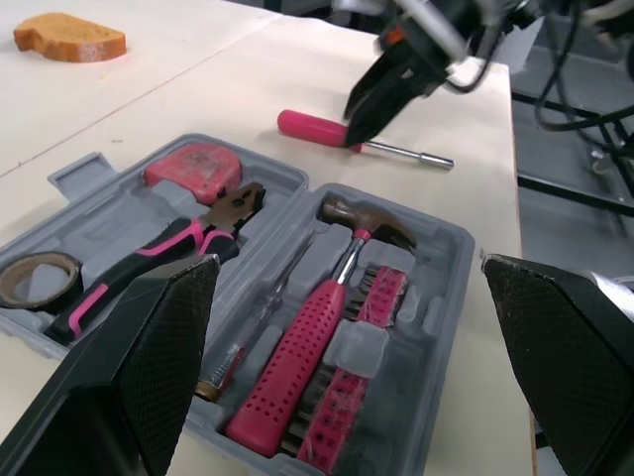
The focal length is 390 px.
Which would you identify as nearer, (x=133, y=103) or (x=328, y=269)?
(x=328, y=269)

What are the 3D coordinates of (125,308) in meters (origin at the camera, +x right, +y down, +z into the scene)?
(-0.033, 0.013, 0.067)

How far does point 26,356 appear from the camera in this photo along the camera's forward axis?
0.19 m

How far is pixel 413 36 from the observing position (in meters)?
0.28

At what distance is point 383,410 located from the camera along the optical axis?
0.19m

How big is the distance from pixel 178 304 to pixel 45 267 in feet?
0.66

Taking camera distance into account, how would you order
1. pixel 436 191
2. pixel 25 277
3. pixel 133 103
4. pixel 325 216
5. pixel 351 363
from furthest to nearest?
pixel 133 103 > pixel 436 191 > pixel 325 216 > pixel 25 277 > pixel 351 363

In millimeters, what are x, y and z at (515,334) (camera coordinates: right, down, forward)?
(45, 23, 88)

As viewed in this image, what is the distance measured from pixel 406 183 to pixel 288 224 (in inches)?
5.40

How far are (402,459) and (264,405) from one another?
6.5cm

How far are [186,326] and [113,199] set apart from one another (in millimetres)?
228

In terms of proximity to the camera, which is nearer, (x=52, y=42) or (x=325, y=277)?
(x=325, y=277)

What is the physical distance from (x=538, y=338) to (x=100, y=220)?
0.860ft

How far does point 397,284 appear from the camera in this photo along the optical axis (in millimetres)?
238

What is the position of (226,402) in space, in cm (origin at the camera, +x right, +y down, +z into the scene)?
(-4.3, 7.9, 18.5)

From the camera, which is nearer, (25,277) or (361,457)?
(361,457)

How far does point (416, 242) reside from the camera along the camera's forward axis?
10.66 inches

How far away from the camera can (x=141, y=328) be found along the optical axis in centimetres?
6.2

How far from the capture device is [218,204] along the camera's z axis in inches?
10.73

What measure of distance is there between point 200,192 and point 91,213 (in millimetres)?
71

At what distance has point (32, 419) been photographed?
0.05 m

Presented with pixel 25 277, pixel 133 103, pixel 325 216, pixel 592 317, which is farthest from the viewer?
pixel 133 103

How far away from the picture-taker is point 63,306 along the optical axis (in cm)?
21.1
